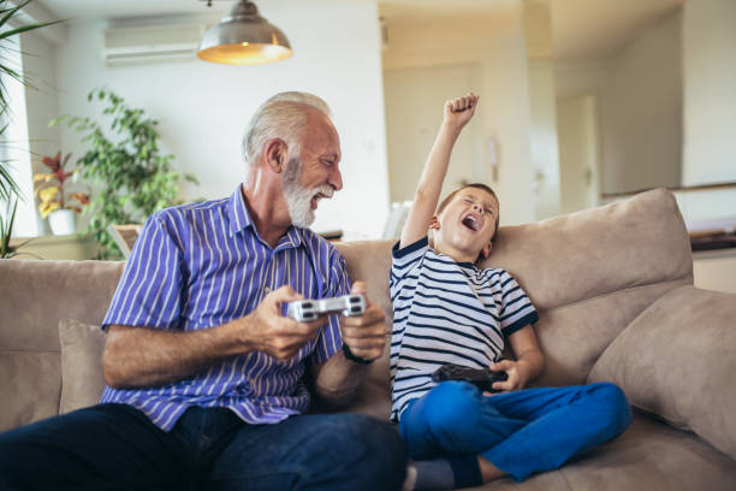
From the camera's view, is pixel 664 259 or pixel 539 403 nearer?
pixel 539 403

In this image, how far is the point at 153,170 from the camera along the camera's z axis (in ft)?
16.2

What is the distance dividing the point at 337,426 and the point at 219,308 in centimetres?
41

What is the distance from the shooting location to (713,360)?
115cm

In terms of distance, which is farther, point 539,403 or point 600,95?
point 600,95

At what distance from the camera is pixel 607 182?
4.89 m

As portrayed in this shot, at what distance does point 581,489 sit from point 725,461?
31 centimetres

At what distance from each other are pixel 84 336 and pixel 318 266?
567 millimetres

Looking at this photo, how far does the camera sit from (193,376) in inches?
44.6

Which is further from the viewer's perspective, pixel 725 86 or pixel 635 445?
pixel 725 86

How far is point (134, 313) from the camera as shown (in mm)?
1126

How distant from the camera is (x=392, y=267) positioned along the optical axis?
1.54 metres

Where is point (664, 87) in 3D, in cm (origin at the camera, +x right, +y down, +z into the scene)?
(228, -122, 440)

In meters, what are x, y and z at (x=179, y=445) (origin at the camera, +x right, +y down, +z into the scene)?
(-0.35, 0.37, 1.07)

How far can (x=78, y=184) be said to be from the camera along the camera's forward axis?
5094mm

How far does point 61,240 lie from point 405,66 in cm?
371

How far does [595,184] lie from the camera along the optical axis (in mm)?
5016

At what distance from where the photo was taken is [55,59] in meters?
5.10

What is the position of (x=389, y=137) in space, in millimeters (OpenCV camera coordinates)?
(221, -1132, 6016)

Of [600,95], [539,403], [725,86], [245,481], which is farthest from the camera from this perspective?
[600,95]

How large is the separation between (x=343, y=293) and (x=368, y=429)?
0.50m

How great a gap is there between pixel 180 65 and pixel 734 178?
456cm

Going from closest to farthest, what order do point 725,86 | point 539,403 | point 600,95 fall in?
1. point 539,403
2. point 725,86
3. point 600,95
